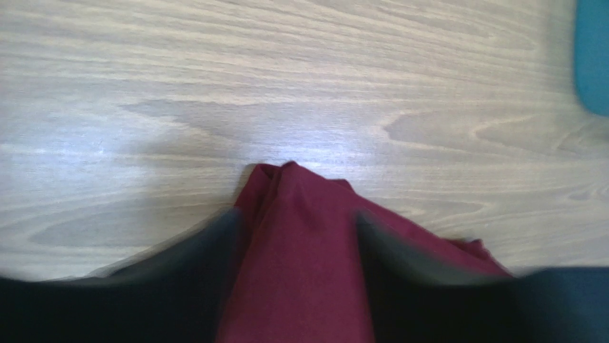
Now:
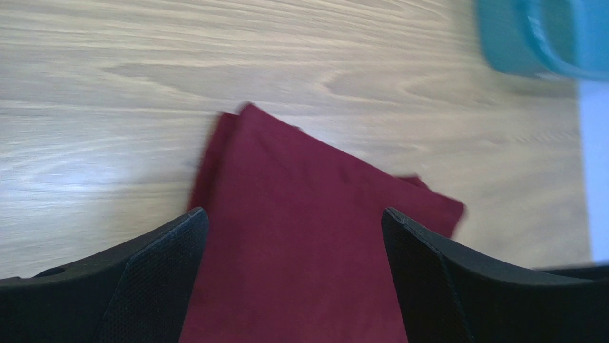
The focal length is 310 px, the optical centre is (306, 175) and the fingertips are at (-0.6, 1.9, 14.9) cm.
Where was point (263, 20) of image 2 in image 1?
[319, 47]
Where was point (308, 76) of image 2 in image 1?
[365, 117]
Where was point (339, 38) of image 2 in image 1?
[408, 70]
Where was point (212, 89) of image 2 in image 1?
[250, 133]
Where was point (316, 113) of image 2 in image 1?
[370, 163]
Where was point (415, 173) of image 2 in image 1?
[475, 235]
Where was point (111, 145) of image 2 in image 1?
[123, 198]
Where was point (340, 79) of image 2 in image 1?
[403, 121]
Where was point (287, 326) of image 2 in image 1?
out of view
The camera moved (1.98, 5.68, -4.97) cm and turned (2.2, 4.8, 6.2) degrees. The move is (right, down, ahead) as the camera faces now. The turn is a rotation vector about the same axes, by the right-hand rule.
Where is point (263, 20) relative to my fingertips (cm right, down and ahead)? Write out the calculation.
Match in image 1: (319, 47)
Lens distortion: small
Without the rotation = (319, 47) rotated by (-2.2, -4.8, -6.2) degrees = (280, 61)
Parallax in y = 61 - 20 = 41 px
Pixels from centre = 61 - 175 = -114 px
Depth = (focal length · move down - pixels from centre · move ahead) / parallax = (310 · 5.68 - (-114) · (-4.97)) / 41 = (1760.8 - 566.58) / 41 = 1194.22 / 41 = 29.1 cm
Right of the camera ≈ -4.0 cm
Down from the camera ≈ -14.8 cm
From the fingertips = (right, down, depth) - fingertips = (-4.0, -14.8, 29.1) - (-0.6, 1.9, 14.9) = (-3.4, -16.7, 14.2) cm
Is that point where the fingertips would close? no
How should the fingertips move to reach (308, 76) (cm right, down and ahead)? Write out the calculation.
Match in image 1: (365, 117)
Lens distortion: small
Without the rotation = (365, 117) rotated by (-2.2, -4.8, -6.2) degrees = (332, 125)
Parallax in y = 125 - 76 = 49 px
Pixels from centre = 125 - 175 = -50 px
Depth = (focal length · move down - pixels from centre · move ahead) / parallax = (310 · 5.68 - (-50) · (-4.97)) / 49 = (1760.8 - 248.5) / 49 = 1512.3 / 49 = 30.9 cm
Right of the camera = (x - centre x) · depth / focal length = (308 - 306) · 30.9 / 310 = 0.2 cm
Down from the camera = (y - centre y) · depth / focal length = (76 - 175) · 30.9 / 310 = -9.9 cm
From the fingertips = (right, down, depth) - fingertips = (0.2, -9.9, 30.9) - (-0.6, 1.9, 14.9) = (0.8, -11.8, 16.0) cm
Is that point where the fingertips would close? no
